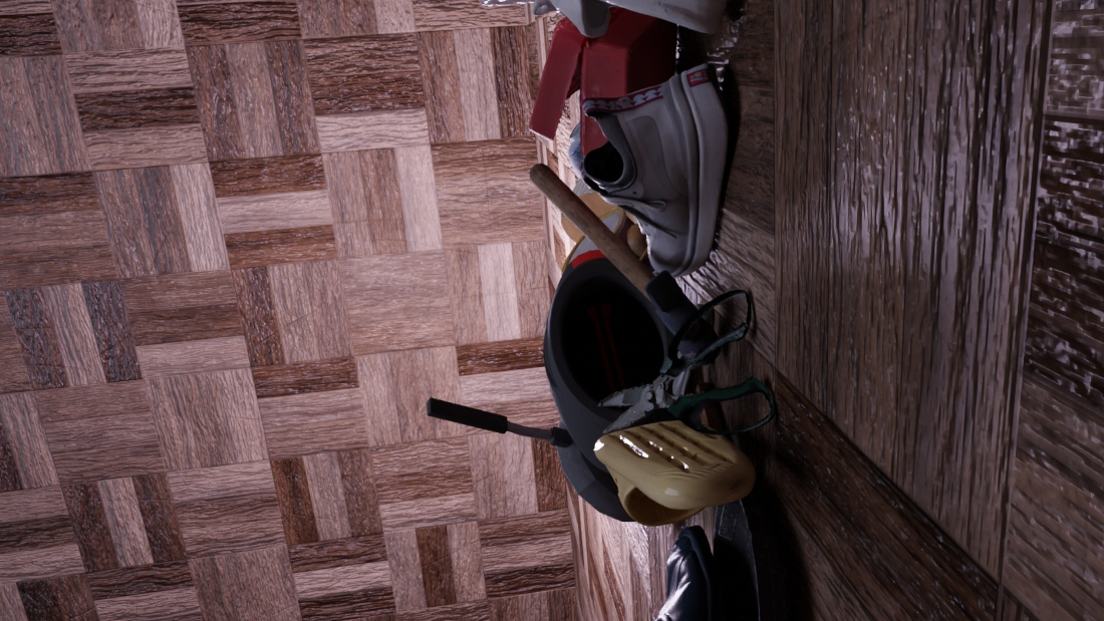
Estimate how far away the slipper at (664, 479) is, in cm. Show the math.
Edge pixels: (605, 468), (754, 468)
Physical span across the view ≈ 13.2 cm
Span in the image = 754 - 605 = 149 px
Focal length ≈ 920 px
Distance from the camera = focal length * physical span / span in the image = 920 * 13.2 / 149 = 81.5 cm
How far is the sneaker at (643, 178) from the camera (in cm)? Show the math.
Edge pixels: (677, 73), (675, 276)
Physical span across the view ≈ 19.5 cm
Span in the image = sqrt((677 - 675)^2 + (276 - 73)^2) = 203 px
Distance from the camera = focal length * physical span / span in the image = 920 * 19.5 / 203 = 88.4 cm
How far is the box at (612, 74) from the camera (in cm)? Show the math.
Edge pixels: (623, 9), (583, 155)
Physical span across the view ≈ 15.2 cm
Span in the image = sqrt((623 - 583)^2 + (155 - 9)^2) = 151 px
Distance from the camera = focal length * physical span / span in the image = 920 * 15.2 / 151 = 92.6 cm
